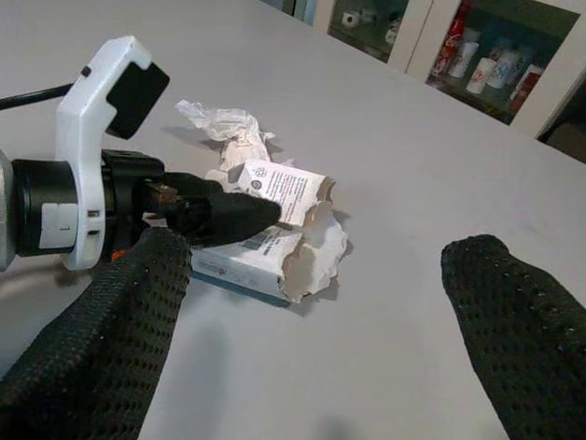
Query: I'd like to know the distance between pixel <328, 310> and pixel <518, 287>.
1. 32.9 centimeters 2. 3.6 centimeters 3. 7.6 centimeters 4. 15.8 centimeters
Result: 4. 15.8 centimeters
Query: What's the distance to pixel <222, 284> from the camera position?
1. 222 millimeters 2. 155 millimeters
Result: 1. 222 millimeters
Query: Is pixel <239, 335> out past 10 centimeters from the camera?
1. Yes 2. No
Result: 1. Yes
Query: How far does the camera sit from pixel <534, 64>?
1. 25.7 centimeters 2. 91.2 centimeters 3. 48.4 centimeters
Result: 2. 91.2 centimeters
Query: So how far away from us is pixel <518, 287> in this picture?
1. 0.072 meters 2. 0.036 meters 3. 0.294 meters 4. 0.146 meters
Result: 1. 0.072 meters
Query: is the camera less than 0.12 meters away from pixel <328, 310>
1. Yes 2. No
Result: 2. No
